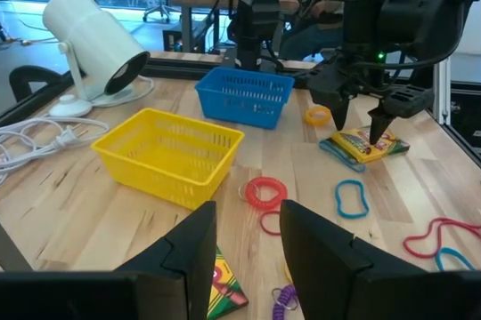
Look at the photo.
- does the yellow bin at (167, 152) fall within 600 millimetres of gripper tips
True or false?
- true
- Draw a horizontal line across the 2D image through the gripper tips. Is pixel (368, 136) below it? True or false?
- false
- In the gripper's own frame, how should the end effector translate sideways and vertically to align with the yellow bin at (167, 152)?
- left 96 millimetres, then down 73 millimetres
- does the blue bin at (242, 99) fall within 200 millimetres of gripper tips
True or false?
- false
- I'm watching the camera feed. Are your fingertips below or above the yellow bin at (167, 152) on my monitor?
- below
